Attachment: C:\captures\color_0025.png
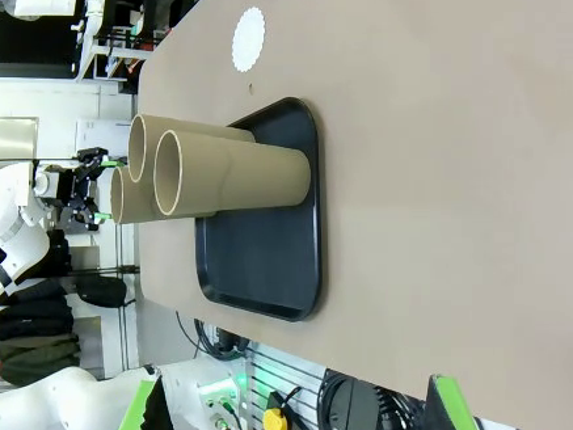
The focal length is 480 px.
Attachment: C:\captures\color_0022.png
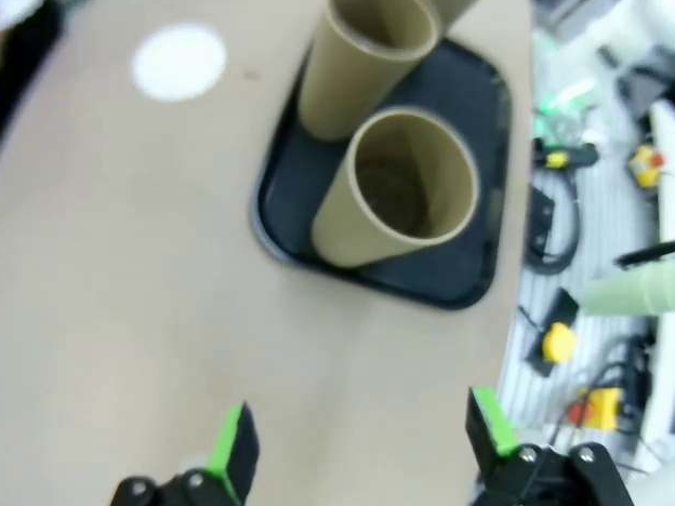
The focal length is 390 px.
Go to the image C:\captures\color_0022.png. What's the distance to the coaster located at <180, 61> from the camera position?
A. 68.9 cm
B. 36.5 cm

B. 36.5 cm

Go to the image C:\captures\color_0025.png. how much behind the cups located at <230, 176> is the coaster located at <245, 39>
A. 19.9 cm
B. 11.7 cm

A. 19.9 cm

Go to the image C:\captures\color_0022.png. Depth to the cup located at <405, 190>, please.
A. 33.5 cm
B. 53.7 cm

A. 33.5 cm

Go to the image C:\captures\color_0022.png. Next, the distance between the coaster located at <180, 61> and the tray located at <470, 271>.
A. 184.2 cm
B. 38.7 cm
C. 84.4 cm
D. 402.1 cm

B. 38.7 cm

